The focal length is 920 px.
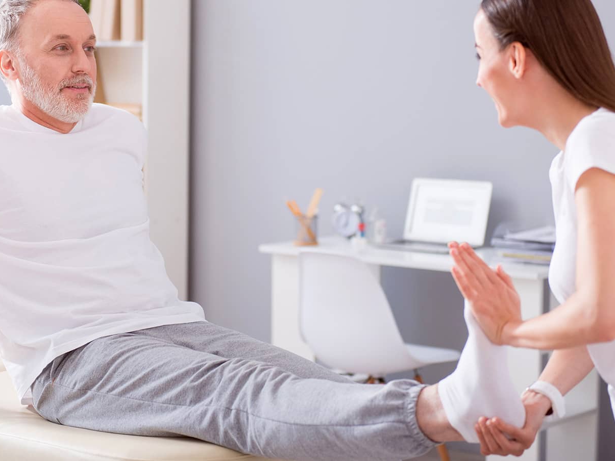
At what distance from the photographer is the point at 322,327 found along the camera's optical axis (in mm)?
2785

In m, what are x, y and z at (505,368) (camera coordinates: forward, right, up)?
(1.30, 0.28, -0.19)

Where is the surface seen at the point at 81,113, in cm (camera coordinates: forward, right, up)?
(192, -48, 25)

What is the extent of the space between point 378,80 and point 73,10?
164cm

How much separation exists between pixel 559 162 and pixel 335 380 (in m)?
0.62

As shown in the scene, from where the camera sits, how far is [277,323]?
10.5ft

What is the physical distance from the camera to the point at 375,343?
2.71m

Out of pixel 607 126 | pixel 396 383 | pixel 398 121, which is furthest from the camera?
pixel 398 121

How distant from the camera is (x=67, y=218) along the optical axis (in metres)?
1.82

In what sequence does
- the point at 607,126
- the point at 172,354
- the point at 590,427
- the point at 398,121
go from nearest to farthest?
the point at 607,126
the point at 172,354
the point at 590,427
the point at 398,121

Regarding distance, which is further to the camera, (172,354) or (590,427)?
(590,427)

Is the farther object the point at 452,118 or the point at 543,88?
the point at 452,118

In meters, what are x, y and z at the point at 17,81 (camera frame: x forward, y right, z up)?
(1.94, -0.62, 0.32)

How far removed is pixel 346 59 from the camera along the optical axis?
11.4 ft

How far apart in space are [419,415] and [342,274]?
138cm

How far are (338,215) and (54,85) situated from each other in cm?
160

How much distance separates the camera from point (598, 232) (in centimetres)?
113

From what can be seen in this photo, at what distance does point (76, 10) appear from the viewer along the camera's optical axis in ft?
6.40

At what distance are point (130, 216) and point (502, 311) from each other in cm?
95

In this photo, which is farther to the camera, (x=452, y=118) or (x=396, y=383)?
(x=452, y=118)

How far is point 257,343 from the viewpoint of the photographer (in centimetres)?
184

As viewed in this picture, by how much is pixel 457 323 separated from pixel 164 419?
5.98 feet

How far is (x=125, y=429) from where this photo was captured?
5.38ft
